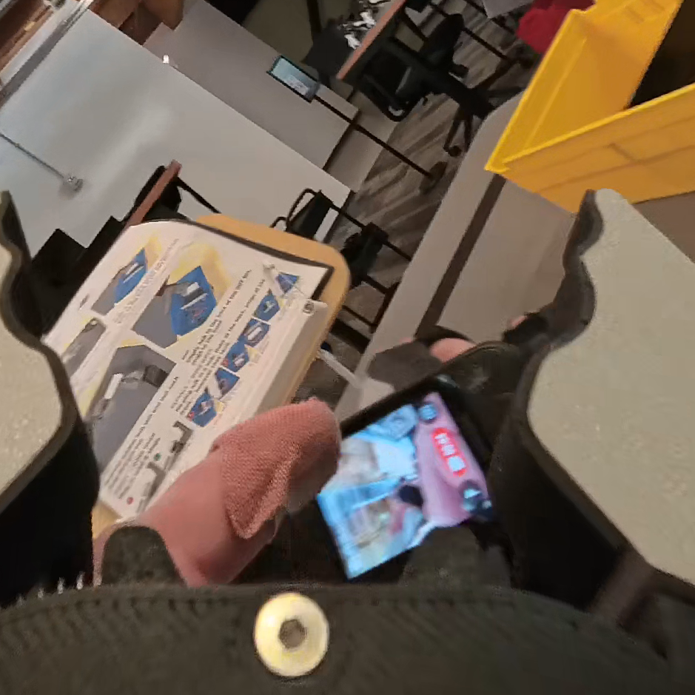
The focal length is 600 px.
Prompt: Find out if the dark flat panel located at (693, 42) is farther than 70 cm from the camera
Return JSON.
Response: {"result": false}

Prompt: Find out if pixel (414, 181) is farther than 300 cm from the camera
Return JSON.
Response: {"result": true}

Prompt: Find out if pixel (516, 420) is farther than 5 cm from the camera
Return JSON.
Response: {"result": true}

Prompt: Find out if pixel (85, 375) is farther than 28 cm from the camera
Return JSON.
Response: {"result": true}

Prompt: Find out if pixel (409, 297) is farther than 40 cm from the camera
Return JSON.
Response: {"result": true}

